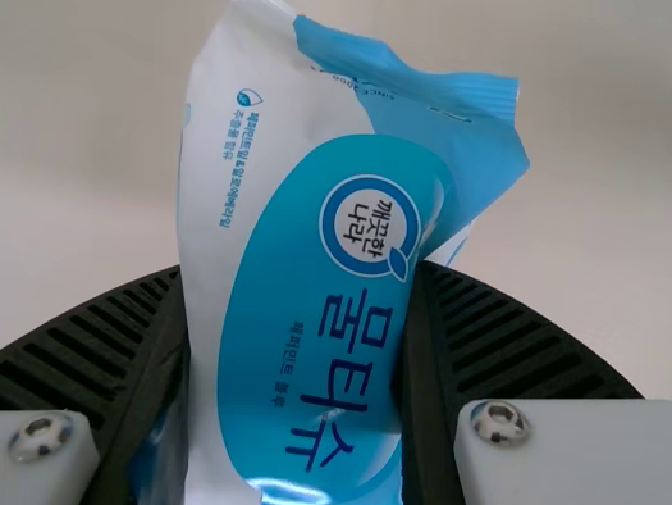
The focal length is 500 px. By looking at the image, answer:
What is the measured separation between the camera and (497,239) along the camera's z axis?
0.312 metres

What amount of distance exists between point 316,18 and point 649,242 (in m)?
0.282

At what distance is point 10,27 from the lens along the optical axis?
21.3cm

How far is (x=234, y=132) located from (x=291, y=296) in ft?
0.121

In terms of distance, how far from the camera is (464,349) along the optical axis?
0.303ft

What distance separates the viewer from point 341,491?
113 millimetres

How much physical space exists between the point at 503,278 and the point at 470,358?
0.791 feet

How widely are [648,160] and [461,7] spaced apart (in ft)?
0.587

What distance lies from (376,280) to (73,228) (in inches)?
7.14

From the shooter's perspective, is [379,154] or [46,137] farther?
[46,137]

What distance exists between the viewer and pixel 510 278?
31.9 cm

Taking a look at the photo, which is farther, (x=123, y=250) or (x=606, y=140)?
(x=606, y=140)

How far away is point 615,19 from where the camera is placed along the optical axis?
32.5 centimetres

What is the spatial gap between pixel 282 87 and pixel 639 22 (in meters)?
0.338

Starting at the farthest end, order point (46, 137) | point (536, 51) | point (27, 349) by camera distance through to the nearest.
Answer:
point (536, 51)
point (46, 137)
point (27, 349)

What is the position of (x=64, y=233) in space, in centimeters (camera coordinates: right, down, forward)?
(-12.6, -0.9, 23.0)

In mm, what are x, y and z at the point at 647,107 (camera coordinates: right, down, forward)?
(218, -102, 343)

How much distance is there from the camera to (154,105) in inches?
9.31

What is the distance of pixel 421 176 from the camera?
0.110m

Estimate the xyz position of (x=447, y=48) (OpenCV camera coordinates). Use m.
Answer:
(0.065, -0.119, 0.286)

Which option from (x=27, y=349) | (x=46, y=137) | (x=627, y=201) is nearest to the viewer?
(x=27, y=349)

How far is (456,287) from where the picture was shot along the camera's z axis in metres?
0.113

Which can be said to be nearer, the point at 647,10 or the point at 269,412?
the point at 269,412
